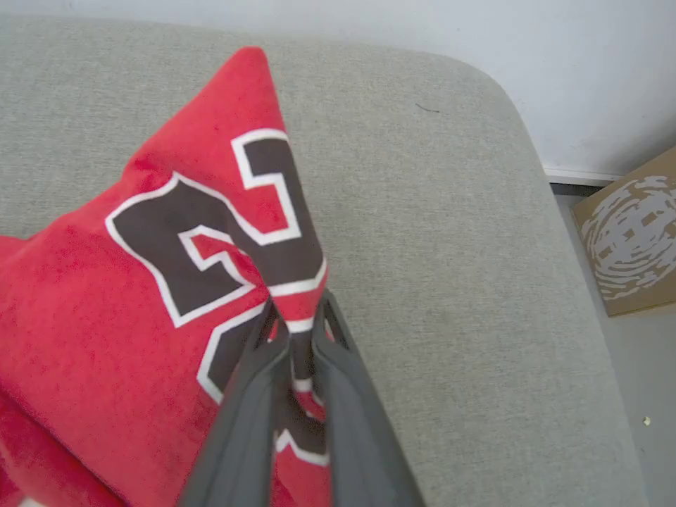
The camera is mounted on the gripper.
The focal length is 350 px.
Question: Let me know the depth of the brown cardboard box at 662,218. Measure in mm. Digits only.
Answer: 606

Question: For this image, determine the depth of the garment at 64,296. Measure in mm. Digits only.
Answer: 109

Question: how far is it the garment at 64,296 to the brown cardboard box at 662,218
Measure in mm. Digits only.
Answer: 803

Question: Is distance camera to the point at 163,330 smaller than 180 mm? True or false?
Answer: true

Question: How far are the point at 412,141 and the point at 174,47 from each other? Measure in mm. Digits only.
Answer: 196

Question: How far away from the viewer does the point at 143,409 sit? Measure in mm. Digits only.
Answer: 107

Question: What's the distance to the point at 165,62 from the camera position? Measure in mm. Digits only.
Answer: 241

